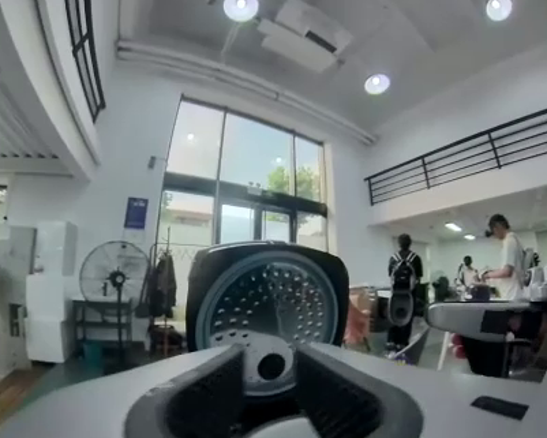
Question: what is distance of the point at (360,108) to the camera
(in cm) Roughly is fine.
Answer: 529 centimetres.

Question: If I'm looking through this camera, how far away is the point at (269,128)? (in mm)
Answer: 4620 millimetres.

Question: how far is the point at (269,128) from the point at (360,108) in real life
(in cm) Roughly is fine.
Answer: 278 centimetres.

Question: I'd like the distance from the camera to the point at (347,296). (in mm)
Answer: 322 millimetres.

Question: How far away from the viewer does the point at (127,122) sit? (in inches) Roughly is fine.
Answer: 112 inches.

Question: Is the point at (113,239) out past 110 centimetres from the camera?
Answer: Yes.

